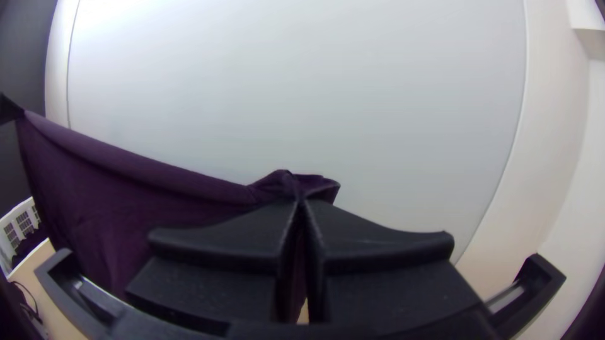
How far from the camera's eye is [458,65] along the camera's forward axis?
1.414ft

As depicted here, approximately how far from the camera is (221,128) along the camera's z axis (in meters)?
0.525

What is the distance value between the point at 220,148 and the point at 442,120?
0.589 m

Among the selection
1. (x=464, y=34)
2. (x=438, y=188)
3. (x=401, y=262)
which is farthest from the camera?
(x=438, y=188)

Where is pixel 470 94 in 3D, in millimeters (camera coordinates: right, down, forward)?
(458, -136, 451)

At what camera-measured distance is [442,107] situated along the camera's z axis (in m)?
0.471

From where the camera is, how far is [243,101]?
1.642ft

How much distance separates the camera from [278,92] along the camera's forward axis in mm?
490

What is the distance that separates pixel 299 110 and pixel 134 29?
0.579 m

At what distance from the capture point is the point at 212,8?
1.402 ft

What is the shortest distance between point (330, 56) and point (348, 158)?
247 mm

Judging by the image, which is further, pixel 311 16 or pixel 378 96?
pixel 378 96

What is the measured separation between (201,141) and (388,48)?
20.82 inches

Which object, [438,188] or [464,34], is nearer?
[464,34]

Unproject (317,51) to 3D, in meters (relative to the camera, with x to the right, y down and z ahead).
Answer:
(0.032, -0.208, 0.456)

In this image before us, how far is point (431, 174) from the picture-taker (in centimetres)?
52.6

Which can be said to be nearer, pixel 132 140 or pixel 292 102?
pixel 292 102

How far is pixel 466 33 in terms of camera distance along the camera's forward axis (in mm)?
398

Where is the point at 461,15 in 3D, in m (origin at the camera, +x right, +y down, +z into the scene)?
(0.424, -0.346, 0.382)

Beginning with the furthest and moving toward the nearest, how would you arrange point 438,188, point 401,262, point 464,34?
point 438,188
point 464,34
point 401,262

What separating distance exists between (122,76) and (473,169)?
1.142 meters

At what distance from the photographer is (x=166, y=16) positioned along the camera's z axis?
0.431 metres

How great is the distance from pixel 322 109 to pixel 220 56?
0.279 meters
